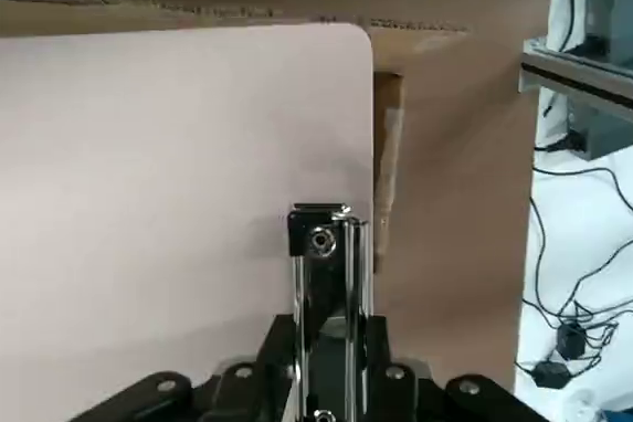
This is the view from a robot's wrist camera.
| Camera frame vertical offset sign from the gripper axis for the silver clip at (323,309) | up |
| hand lateral shift for the silver clip at (323,309) | left 0.1 inches |
